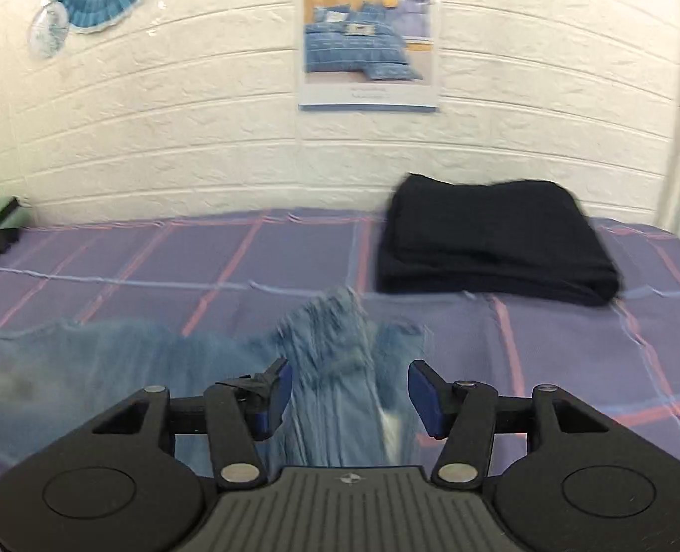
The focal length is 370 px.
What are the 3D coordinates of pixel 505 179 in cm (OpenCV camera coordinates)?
(25.8, -15.1, 52.3)

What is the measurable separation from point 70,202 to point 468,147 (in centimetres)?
79.1

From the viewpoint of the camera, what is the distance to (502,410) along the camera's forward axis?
81mm

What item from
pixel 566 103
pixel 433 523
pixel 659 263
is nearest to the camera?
pixel 433 523

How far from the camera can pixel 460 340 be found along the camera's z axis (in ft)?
0.972

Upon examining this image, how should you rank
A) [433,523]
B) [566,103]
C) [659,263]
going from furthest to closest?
[566,103], [659,263], [433,523]

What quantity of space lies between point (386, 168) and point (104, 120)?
1.728 feet

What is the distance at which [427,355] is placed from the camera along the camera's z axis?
285 millimetres

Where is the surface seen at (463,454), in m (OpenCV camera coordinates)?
(0.023, 0.033, 0.060)

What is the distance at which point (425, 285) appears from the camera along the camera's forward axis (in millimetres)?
358

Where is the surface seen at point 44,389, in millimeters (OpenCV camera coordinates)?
(-250, 96, 226)

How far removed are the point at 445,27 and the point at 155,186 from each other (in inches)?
21.58

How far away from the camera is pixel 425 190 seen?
46.0cm

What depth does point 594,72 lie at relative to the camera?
0.403m

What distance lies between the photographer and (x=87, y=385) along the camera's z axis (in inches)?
9.23

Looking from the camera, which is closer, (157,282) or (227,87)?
(157,282)

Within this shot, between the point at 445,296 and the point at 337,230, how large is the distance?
18.1cm

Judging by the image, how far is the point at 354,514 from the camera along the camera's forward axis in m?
0.047

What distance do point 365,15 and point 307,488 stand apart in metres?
0.550

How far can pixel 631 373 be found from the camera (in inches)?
9.19

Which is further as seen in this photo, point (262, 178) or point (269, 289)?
point (262, 178)

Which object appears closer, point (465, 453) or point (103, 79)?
point (465, 453)

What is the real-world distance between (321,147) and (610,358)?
18.59 inches
